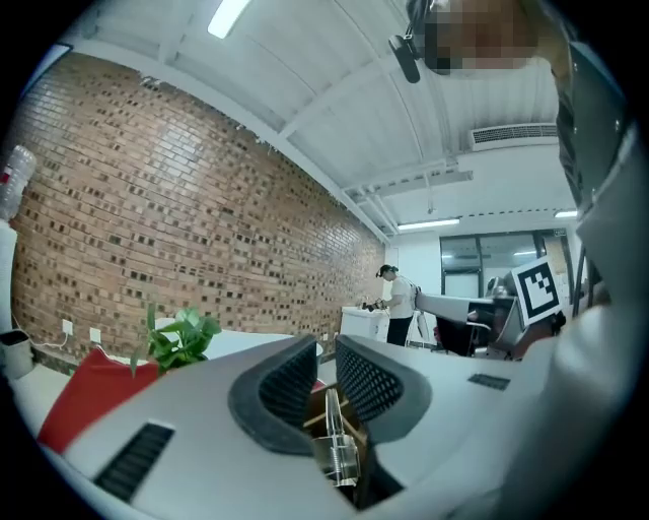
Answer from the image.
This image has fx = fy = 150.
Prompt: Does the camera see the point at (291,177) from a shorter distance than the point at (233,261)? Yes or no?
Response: No.

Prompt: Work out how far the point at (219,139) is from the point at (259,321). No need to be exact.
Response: Close to 2.2 m.

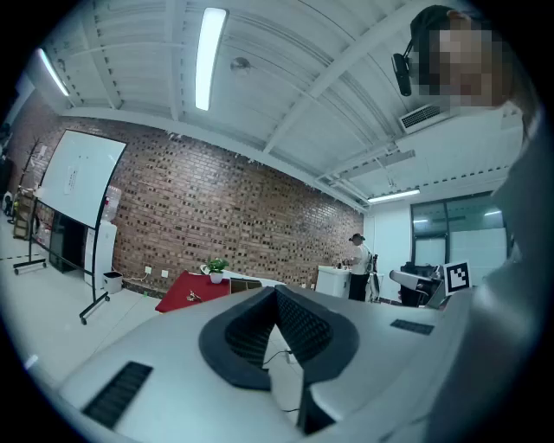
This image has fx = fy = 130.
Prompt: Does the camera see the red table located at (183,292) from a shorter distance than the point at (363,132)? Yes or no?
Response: Yes.

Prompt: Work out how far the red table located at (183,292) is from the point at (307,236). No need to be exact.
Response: Close to 3.0 m.

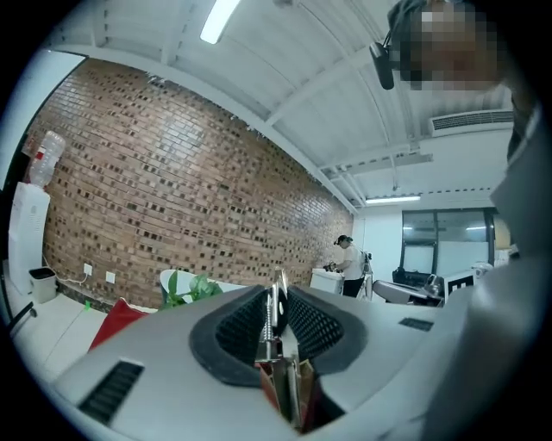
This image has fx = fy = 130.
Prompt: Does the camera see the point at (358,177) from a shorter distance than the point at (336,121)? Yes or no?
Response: No.

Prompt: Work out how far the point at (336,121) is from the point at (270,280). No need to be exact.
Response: Close to 3.2 m.

